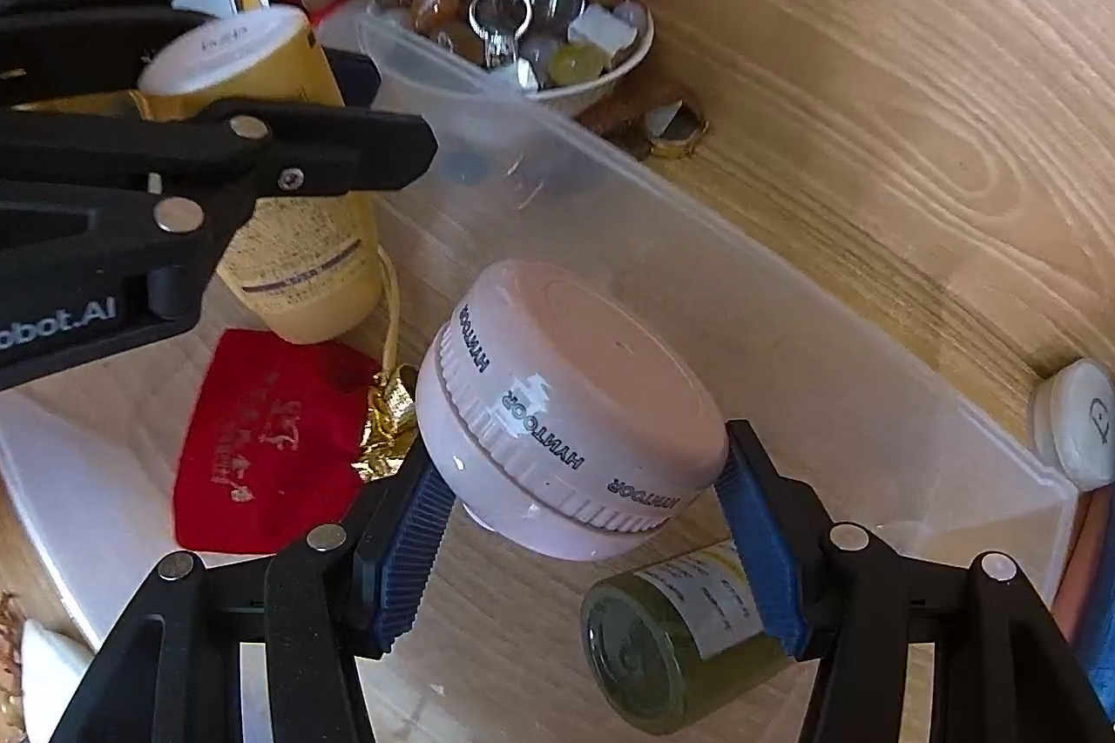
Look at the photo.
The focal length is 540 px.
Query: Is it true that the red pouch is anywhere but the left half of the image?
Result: No
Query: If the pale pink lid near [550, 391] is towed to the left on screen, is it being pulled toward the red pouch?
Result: Yes
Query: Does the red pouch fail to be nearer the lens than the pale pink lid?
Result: Yes
